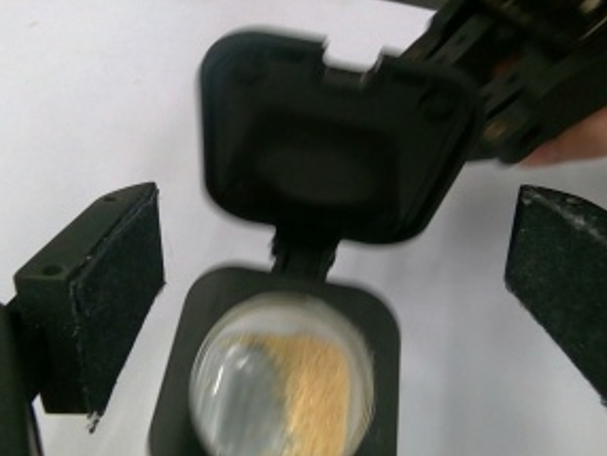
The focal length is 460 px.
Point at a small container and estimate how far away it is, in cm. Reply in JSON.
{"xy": [281, 389], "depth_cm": 21.9}
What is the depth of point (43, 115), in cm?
28.6
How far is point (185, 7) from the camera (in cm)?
34.5
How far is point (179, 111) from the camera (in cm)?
29.6
